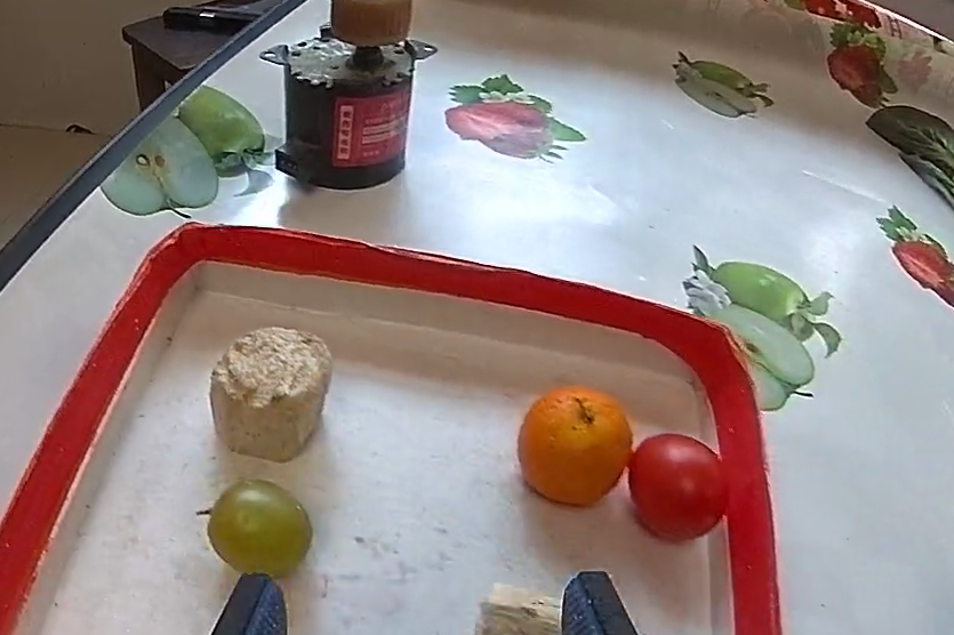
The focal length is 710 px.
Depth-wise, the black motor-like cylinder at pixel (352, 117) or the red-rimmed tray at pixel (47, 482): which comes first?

The red-rimmed tray.

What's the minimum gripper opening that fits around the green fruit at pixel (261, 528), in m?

0.03 metres.

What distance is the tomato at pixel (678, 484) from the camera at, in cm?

20 centimetres.

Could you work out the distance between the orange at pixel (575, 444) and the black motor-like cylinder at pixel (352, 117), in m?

0.17 metres.

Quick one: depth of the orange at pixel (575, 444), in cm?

19 centimetres.

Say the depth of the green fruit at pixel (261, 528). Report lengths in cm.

18 centimetres.

